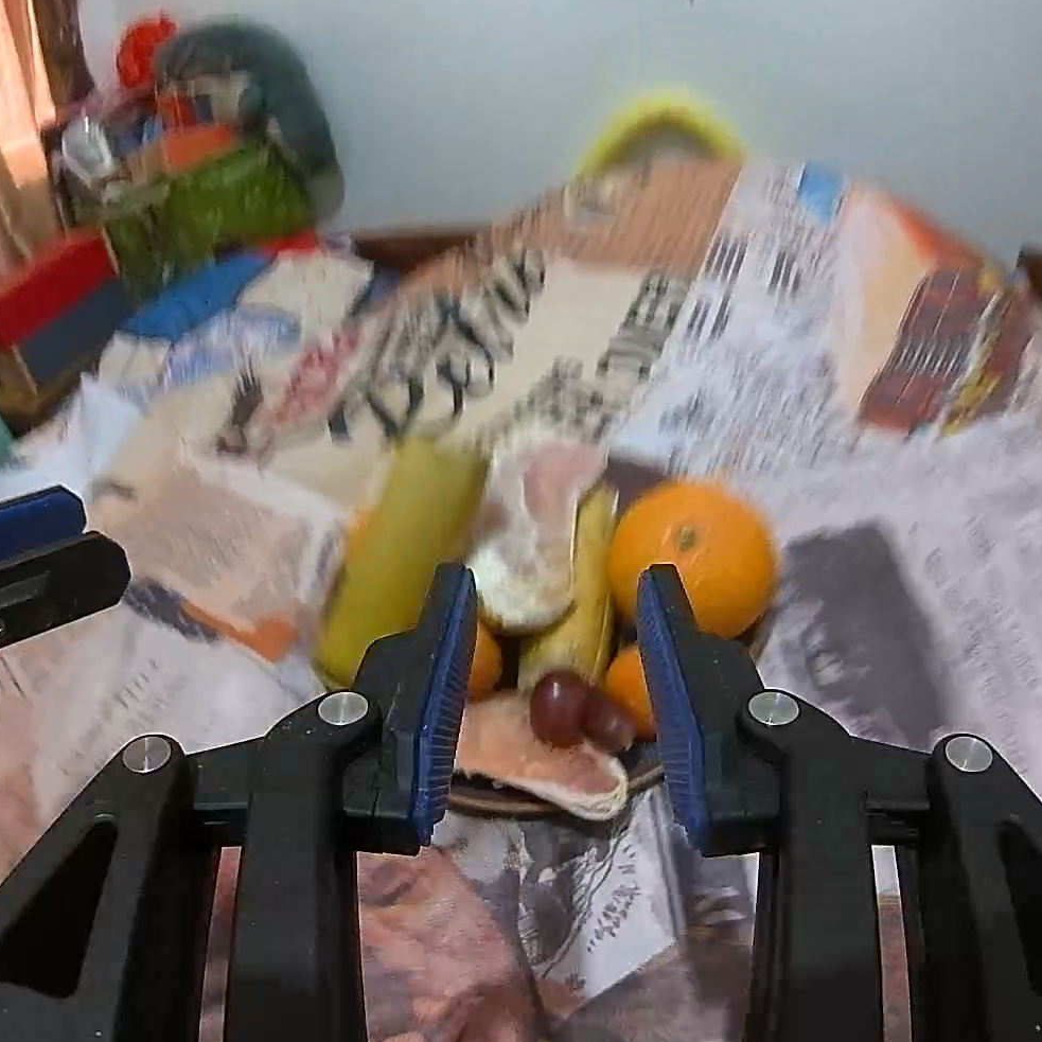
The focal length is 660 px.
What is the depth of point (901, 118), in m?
1.183
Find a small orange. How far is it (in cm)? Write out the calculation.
Pixel: (689, 526)
Opposite edges: (613, 540), (776, 570)
Size in the image = sqrt((776 - 613)**2 + (570 - 540)**2) = 166 px
Real size ~ 6.6 cm
Depth = focal length * real size / size in the image = 660 * 6.6 / 166 = 26.2 cm
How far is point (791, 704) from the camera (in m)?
0.080
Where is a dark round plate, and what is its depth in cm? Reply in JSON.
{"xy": [472, 793], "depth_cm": 21.2}
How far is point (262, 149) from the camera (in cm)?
151.5
